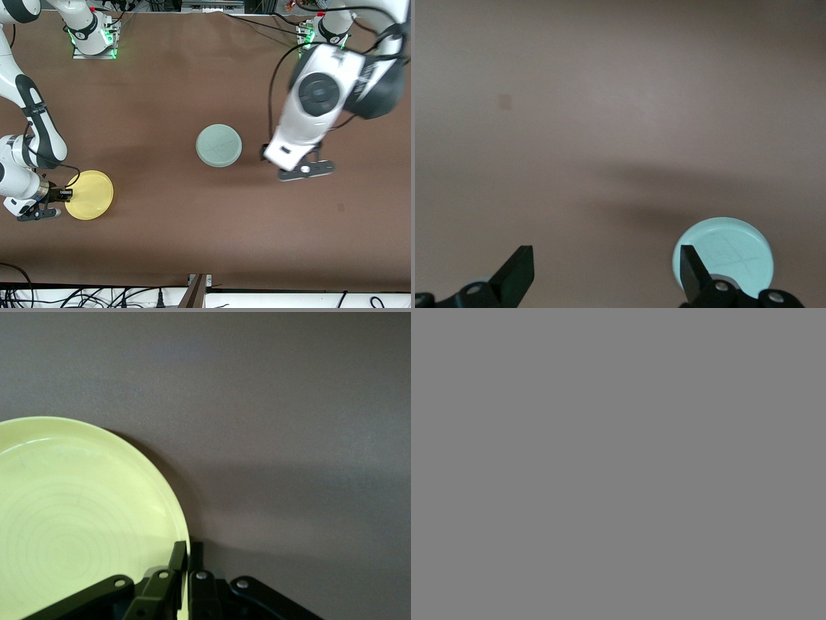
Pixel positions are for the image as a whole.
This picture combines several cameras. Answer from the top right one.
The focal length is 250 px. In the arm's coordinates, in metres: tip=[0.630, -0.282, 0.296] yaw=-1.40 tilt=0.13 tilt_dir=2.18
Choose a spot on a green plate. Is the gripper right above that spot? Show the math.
Green plate: pixel (730, 253)
Spot straight below the gripper: (635, 166)
Gap right in the image ≈ 0.163 m
Gap up in the image ≈ -0.146 m
Image right, in the arm's axes = (cos(yaw), sin(yaw)) = (cos(-1.40), sin(-1.40)) = (0.170, -0.985)
Image up, in the arm's axes = (-sin(yaw), cos(yaw)) = (0.985, 0.170)
Move = gap right · image right + gap up · image up = 0.163 · (0.170, -0.985) + (-0.146) · (0.985, 0.170) = (-0.116, -0.185) m
New position = tip + move = (0.630, -0.282) + (-0.116, -0.185) = (0.514, -0.467) m
Distance to move = √((-0.116)² + (-0.185)²) = 0.218 m
Lined up (within 0.02 m)? 0.218 ≥ 0.02, so no
